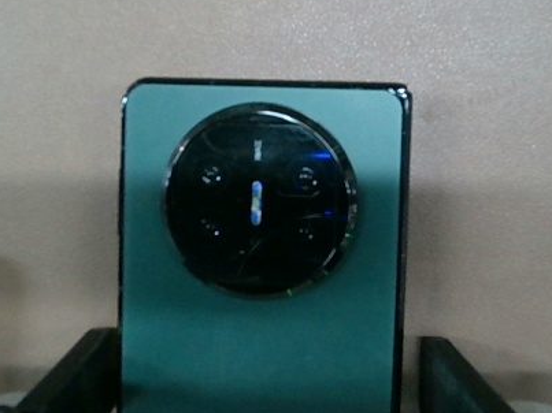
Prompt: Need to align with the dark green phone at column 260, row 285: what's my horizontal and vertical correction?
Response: 0mm to the left, then 32mm up

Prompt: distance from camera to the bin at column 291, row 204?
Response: not in frame

